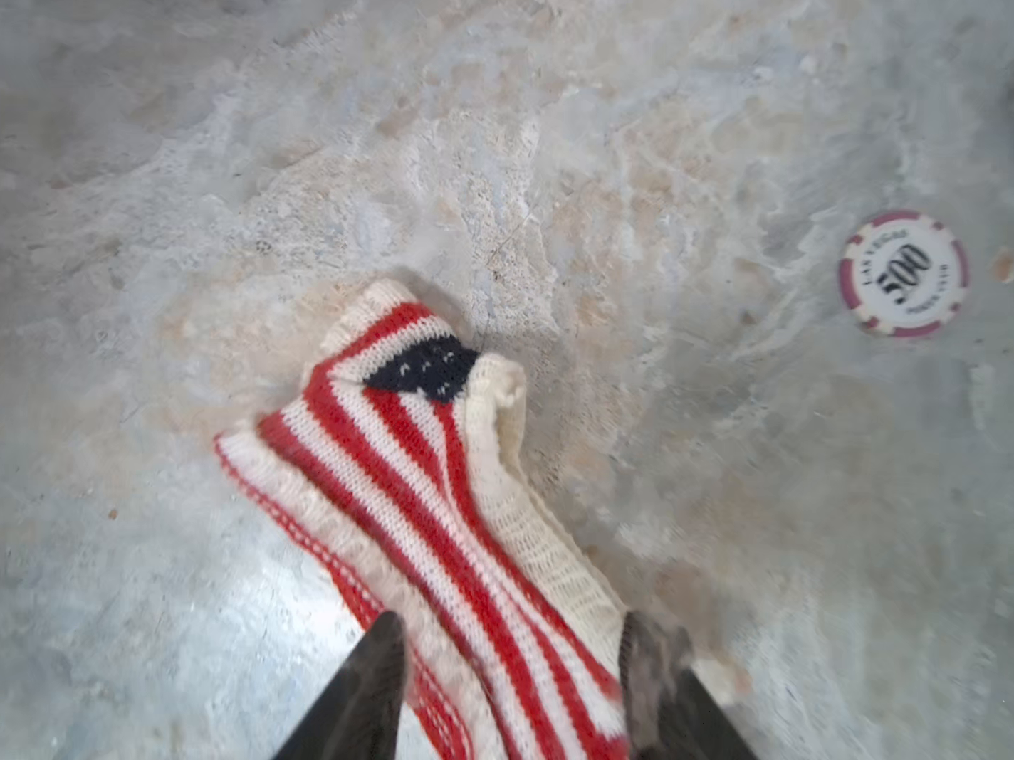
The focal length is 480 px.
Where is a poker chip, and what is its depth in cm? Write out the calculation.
Location: (901, 269)
Opposite edges: (903, 210), (903, 337)
Size in pixels = 337 - 210 = 127 px
True size ≈ 4.1 cm
Depth = focal length · true size / size in pixels = 480 · 4.1 / 127 = 15.5 cm
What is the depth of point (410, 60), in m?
0.182
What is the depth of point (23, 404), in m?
0.184
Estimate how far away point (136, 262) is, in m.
0.184
